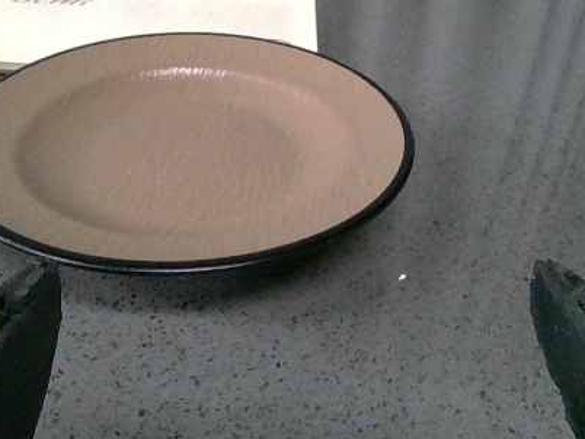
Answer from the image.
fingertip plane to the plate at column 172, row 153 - 190mm.
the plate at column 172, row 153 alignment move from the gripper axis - Left 43mm / down 88mm.
